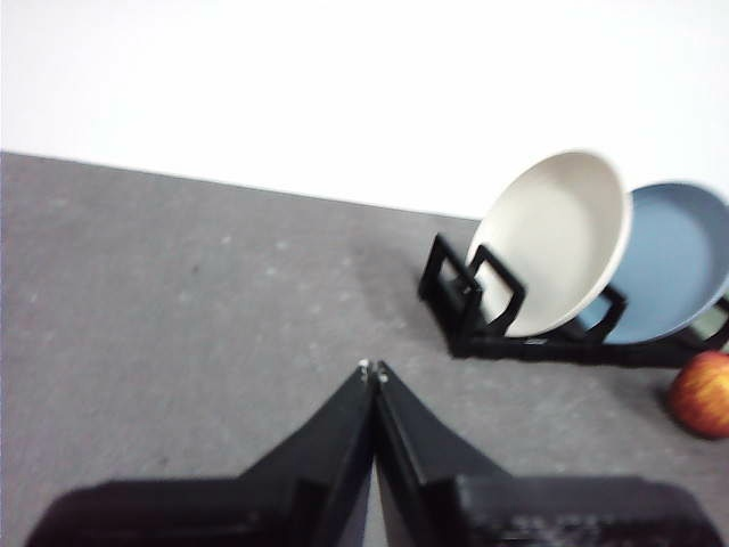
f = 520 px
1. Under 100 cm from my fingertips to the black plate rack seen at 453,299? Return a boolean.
true
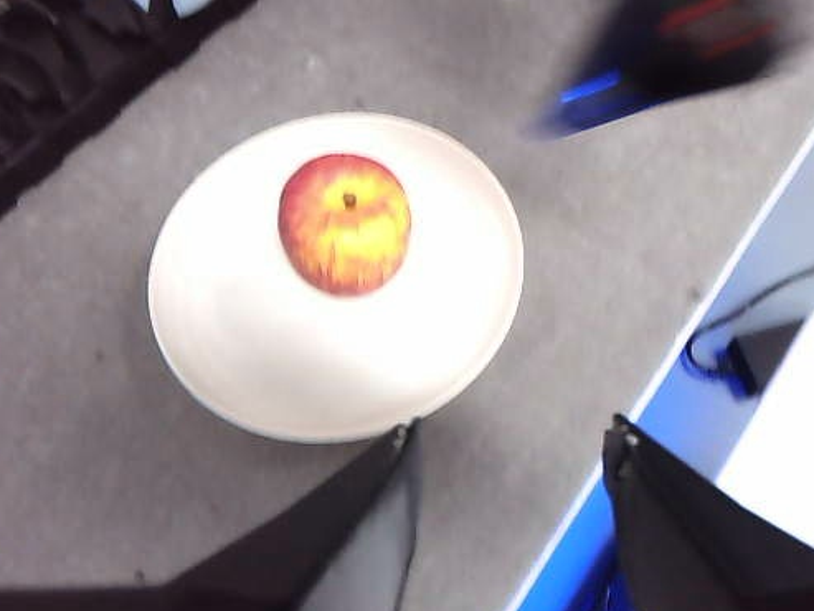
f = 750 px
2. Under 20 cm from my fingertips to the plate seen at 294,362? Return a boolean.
false
